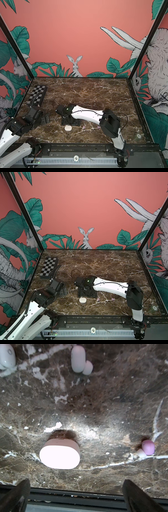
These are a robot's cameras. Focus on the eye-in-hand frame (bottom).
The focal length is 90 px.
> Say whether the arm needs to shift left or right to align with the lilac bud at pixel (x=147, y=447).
right
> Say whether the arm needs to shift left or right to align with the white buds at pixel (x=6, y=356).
left
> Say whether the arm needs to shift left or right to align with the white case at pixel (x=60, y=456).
left
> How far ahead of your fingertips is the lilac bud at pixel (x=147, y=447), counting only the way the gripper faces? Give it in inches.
1.8 in
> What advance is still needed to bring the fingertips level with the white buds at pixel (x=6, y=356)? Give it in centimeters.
6.1 cm
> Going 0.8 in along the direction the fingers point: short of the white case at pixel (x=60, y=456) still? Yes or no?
yes
